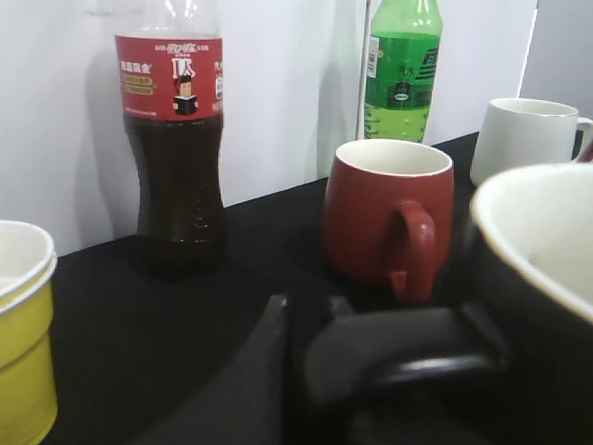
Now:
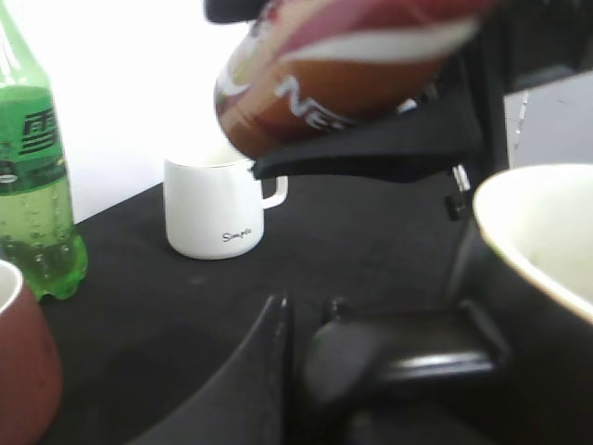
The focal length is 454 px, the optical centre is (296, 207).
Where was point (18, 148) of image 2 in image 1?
[416, 74]
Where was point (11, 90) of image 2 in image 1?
[420, 28]
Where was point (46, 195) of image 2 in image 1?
[420, 114]
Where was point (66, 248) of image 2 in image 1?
hidden
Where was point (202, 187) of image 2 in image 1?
[529, 132]
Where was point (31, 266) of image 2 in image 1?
hidden
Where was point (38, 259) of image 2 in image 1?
hidden
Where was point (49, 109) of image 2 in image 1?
[438, 48]
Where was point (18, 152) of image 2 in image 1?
[415, 77]
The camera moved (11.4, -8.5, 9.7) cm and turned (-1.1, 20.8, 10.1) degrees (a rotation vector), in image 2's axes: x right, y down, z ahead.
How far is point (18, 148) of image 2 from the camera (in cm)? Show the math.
In image 1: (416, 74)
Lens distortion: small
With the camera's turn undone = (416, 74) rotated by (1.1, -20.8, -10.1) degrees = (224, 63)
Shift in x = 224 − 18 = 206 px
Pixels from centre = 224 − 296 = -72 px
Depth = (focal length × move right − pixels from centre × move ahead) ÷ shift = (454 × 11.4 − (-72) × 9.7) ÷ 206 = (5175.6 − (-698.4)) ÷ 206 = 5874 ÷ 206 = 28.5 cm
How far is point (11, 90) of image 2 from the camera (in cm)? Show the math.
In image 1: (420, 28)
Lens distortion: small
With the camera's turn undone = (420, 28) rotated by (1.1, -20.8, -10.1) degrees = (220, 17)
Shift in x = 220 − 11 = 209 px
Pixels from centre = 220 − 296 = -76 px
Depth = (focal length × move right − pixels from centre × move ahead) ÷ shift = (454 × 11.4 − (-76) × 9.7) ÷ 209 = (5175.6 − (-737.2)) ÷ 209 = 5912.8 ÷ 209 = 28.3 cm
